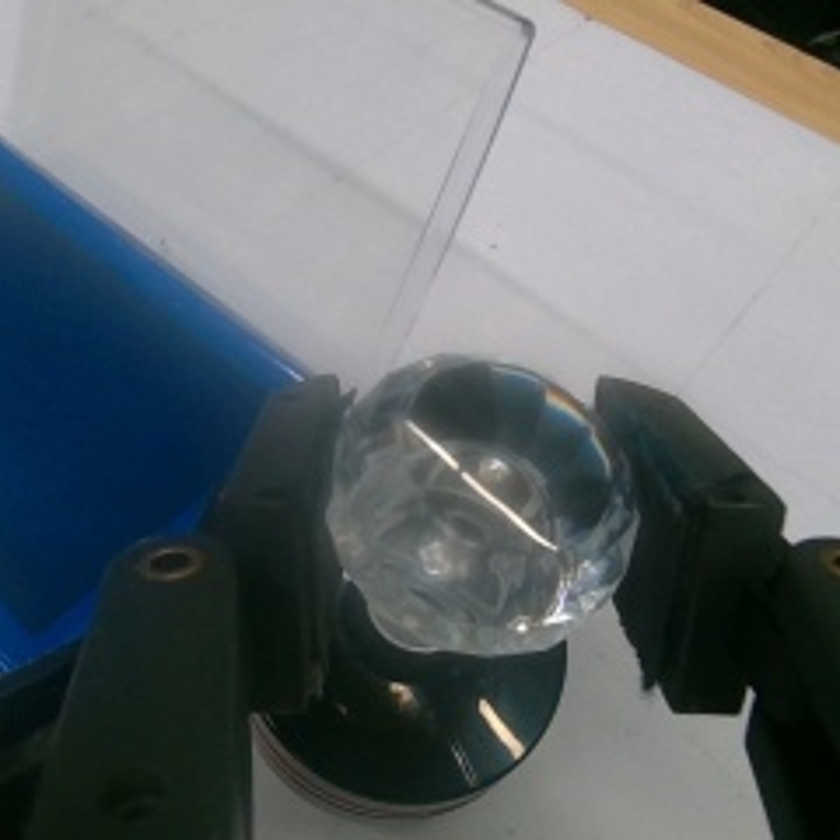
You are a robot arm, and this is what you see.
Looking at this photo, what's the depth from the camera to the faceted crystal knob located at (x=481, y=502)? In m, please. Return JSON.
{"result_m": 0.08}
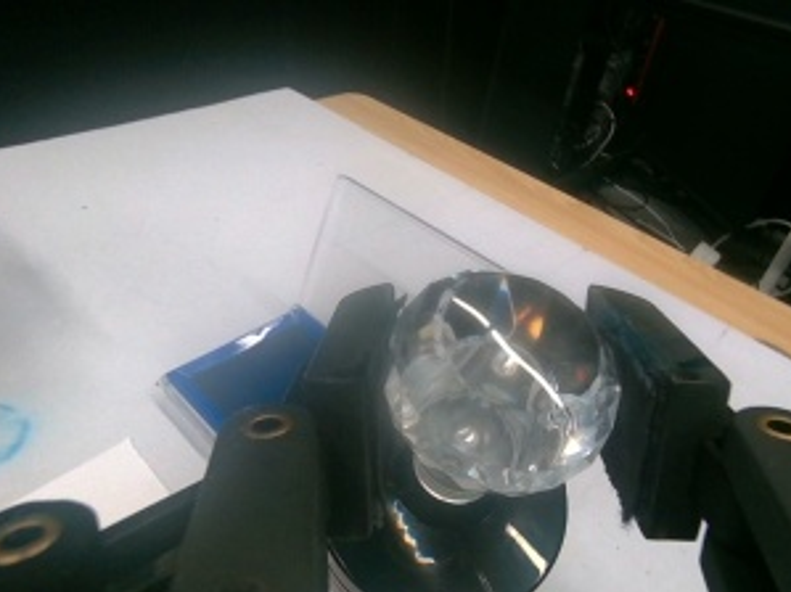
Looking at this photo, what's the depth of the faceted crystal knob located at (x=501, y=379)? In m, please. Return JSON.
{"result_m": 0.08}
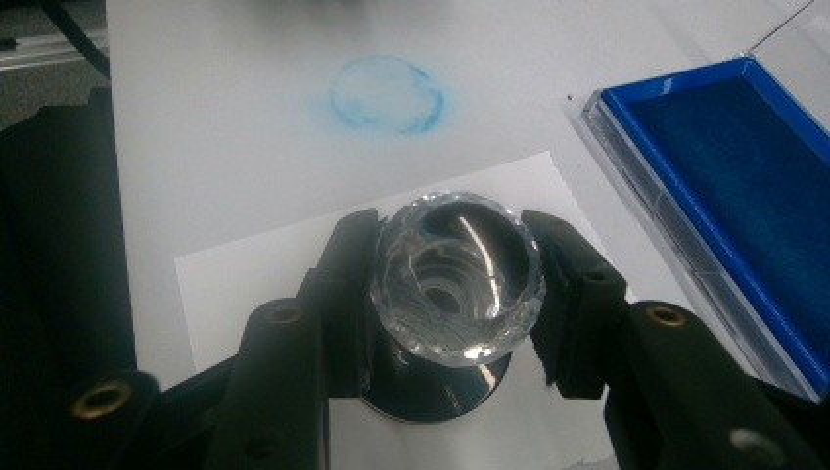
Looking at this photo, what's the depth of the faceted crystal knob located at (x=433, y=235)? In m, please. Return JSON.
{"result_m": 0.09}
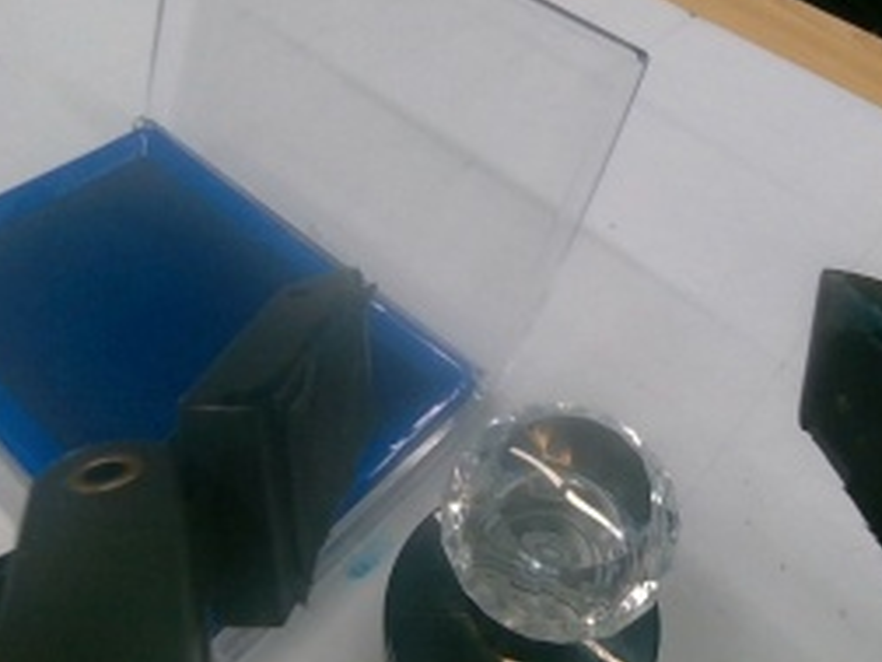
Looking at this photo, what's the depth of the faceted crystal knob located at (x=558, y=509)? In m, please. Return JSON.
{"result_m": 0.11}
